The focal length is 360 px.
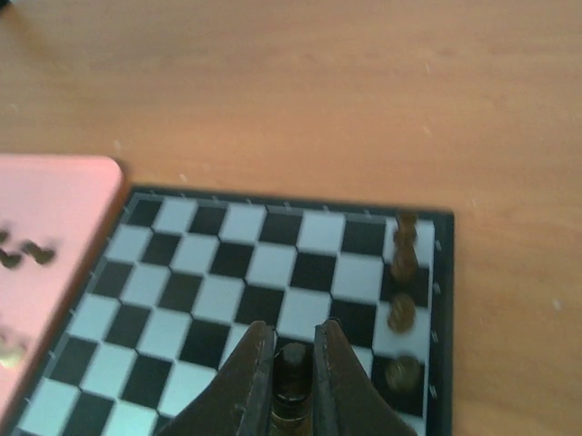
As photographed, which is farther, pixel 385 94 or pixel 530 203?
pixel 385 94

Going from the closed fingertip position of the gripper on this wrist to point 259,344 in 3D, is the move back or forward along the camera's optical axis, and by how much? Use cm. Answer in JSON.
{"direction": "back", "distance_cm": 2.2}

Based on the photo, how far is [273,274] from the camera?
0.26 meters

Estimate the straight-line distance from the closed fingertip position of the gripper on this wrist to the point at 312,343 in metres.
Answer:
0.14

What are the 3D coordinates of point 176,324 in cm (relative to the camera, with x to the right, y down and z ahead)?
(-8.2, 7.7, 25.4)

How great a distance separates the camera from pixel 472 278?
248mm

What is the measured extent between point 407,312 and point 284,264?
97mm

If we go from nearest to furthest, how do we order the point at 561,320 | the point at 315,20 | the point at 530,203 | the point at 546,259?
1. the point at 561,320
2. the point at 546,259
3. the point at 530,203
4. the point at 315,20

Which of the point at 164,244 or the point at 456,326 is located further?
the point at 164,244

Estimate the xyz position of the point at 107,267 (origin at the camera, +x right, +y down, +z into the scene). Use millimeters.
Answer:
(-151, 41, 291)

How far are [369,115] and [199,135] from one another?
0.575 ft

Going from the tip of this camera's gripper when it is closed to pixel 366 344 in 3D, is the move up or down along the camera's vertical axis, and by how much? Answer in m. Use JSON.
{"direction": "down", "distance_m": 0.047}

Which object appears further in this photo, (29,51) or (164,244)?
(29,51)

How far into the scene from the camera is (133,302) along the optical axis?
0.886 feet

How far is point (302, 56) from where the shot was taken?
40.8cm

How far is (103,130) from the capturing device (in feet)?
1.34

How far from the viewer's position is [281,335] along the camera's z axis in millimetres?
237

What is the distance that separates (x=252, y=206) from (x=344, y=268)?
0.307ft

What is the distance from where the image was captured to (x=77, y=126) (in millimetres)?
423

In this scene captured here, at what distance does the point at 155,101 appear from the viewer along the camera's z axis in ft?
1.38

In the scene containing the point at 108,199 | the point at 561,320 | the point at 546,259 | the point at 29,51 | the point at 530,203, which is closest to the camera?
the point at 561,320

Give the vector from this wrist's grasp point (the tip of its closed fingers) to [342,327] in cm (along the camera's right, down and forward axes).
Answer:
(3.2, 3.8, 13.6)

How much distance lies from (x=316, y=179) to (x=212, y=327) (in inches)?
5.95

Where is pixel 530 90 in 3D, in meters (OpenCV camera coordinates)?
(0.218, -0.116, 0.322)

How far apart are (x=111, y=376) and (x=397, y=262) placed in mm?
210

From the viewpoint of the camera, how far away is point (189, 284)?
26.9cm

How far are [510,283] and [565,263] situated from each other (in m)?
0.04
